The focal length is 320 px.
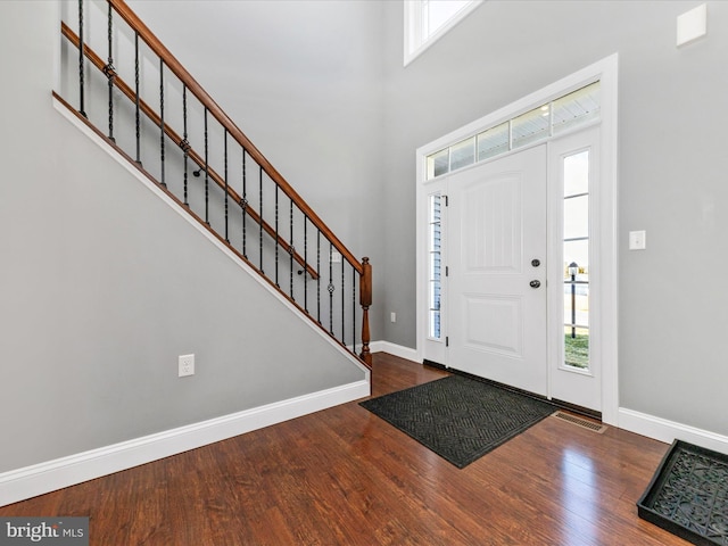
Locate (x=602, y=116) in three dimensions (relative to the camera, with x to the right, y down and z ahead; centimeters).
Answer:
(155, -102, 208)

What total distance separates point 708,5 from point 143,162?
12.1ft

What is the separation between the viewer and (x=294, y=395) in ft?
7.23

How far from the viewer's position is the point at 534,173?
8.20 ft

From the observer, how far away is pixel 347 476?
1.56 metres

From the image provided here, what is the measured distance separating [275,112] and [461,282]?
8.20 feet

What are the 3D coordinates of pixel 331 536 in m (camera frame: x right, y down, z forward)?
(-0.12, 1.00, 1.21)

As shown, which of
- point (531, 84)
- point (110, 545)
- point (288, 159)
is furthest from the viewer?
point (288, 159)

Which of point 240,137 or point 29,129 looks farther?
point 240,137

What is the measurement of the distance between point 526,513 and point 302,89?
3.80 metres

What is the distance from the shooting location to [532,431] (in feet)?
6.54

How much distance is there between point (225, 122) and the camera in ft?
6.52

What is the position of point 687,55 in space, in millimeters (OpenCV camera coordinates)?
(1787, -1203, 1760)

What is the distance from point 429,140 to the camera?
339cm

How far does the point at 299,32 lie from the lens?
3.32 meters

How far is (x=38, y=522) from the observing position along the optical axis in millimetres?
1264

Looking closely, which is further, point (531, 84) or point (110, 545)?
point (531, 84)

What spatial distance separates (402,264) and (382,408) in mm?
1842

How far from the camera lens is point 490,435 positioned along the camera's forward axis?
1.95 m

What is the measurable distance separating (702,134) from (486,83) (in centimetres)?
162

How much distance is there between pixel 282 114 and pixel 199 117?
806mm

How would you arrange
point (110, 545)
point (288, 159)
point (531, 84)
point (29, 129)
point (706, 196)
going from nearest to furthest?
point (110, 545), point (29, 129), point (706, 196), point (531, 84), point (288, 159)

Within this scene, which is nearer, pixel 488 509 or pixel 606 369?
pixel 488 509
